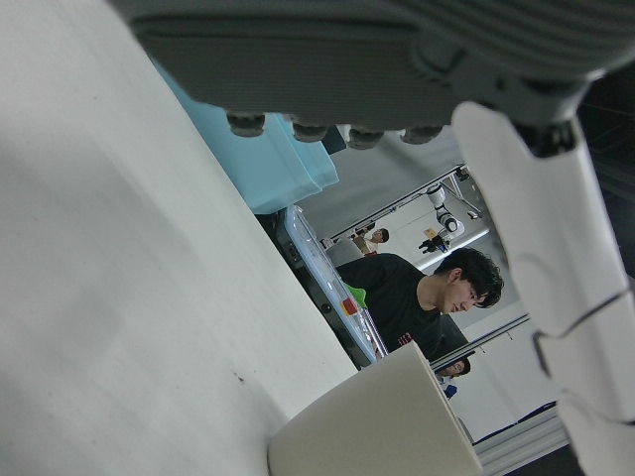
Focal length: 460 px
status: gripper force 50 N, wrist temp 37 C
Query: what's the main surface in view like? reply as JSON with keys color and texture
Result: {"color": "off-white", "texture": "smooth, with a few small dark marks"}
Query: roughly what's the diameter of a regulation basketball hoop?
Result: About 46 cm (18 inches)
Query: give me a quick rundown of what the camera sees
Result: The view is tilted over a pale, flat surface, with a dark grey gripper part across the top and a white segmented part down the right. A light blue bin and a cream-coloured object sit around the surface. Behind them are a dark-haired person in a black top, a couple of other people and a white robot arm.
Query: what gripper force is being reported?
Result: The reported gripper force is 50 N.
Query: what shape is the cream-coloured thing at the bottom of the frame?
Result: It looks rounded on its left side, like a smooth cylinder or tub, with a straight edge on the right.
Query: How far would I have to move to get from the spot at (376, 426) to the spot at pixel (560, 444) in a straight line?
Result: 0.703 m.
